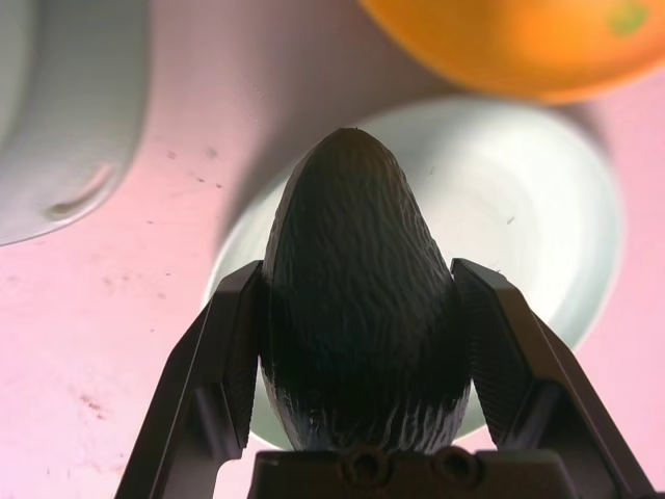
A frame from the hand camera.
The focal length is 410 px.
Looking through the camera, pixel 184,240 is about 169 millimetres away.
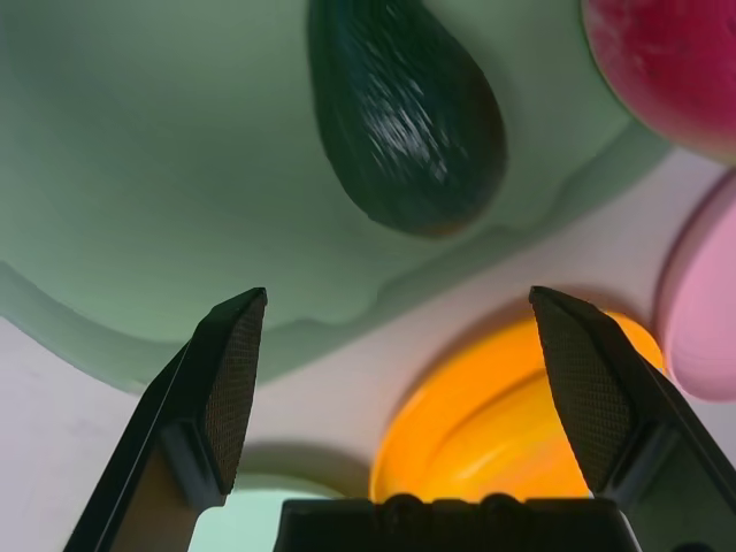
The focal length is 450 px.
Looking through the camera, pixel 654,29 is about 161 millimetres away.
